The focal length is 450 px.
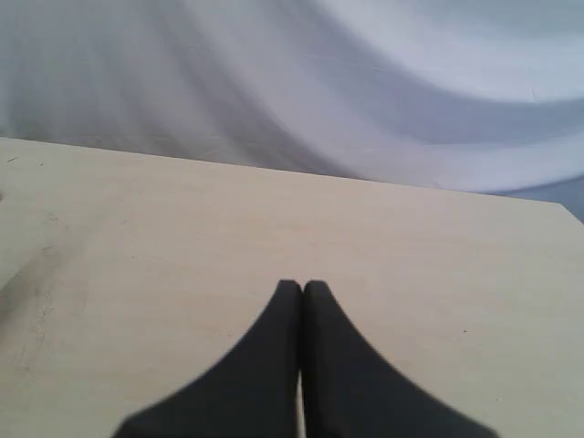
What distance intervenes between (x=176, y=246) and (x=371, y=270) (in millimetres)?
218

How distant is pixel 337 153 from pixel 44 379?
2.386 ft

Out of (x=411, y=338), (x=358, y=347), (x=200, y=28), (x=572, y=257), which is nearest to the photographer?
(x=358, y=347)

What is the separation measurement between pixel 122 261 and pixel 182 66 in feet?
1.722

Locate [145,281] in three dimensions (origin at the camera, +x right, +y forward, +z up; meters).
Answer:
(-0.142, 0.440, -0.079)

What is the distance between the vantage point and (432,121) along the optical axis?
932 millimetres

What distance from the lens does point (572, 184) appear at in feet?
3.393

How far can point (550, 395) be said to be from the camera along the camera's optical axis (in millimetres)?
373

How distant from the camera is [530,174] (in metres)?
1.027

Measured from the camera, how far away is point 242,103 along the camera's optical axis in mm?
906

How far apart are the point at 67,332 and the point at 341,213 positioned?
358mm

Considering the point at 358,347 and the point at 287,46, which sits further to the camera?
the point at 287,46

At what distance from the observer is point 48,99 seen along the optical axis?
0.923 meters

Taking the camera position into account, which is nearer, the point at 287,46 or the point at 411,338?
the point at 411,338

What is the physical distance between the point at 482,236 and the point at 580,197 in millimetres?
626

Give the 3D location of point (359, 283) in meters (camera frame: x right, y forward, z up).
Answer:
(0.073, 0.478, -0.088)

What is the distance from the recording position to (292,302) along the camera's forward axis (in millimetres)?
102

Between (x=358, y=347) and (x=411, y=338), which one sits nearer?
(x=358, y=347)

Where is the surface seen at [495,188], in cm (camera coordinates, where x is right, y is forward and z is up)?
(47.5, 104.9, 2.9)

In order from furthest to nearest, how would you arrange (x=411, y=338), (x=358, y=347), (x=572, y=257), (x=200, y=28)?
(x=200, y=28), (x=572, y=257), (x=411, y=338), (x=358, y=347)

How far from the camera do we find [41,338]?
1.193 ft

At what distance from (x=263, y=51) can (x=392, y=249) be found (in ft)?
1.595

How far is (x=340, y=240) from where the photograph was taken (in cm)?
54.9
